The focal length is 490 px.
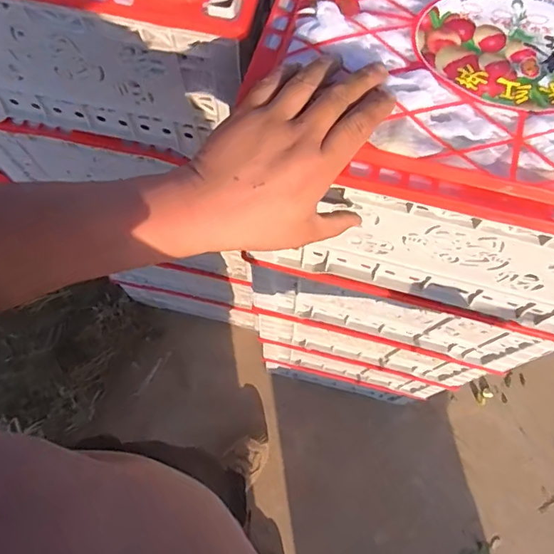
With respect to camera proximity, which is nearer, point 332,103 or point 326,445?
point 332,103

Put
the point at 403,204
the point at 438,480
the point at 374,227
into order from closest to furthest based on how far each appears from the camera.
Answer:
1. the point at 403,204
2. the point at 374,227
3. the point at 438,480

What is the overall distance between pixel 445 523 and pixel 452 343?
2.345 feet

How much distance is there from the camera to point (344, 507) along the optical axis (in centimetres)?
129.7

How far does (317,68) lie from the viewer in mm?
350

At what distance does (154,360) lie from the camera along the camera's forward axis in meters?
1.380

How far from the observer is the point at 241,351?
4.557ft

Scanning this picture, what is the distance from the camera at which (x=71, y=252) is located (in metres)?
0.361

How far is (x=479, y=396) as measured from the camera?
1.331 meters

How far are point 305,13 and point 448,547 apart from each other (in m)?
1.249

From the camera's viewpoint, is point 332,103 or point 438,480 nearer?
point 332,103

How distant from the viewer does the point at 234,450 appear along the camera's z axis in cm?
129.2

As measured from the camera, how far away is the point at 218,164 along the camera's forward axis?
13.32 inches

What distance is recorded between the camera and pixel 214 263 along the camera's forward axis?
999mm

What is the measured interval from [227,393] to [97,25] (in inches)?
41.49

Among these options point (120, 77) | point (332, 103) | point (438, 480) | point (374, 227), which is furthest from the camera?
point (438, 480)

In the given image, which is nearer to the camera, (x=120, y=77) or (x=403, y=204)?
(x=403, y=204)

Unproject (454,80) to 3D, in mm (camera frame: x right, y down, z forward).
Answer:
(136, -149, 358)

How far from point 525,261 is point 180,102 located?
388 mm

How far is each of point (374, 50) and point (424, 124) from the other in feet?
0.240

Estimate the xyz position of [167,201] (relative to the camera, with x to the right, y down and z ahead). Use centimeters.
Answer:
(-7.2, -5.2, 33.3)

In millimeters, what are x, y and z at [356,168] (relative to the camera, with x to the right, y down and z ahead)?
(60, -81, 359)

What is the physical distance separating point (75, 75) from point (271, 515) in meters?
1.117
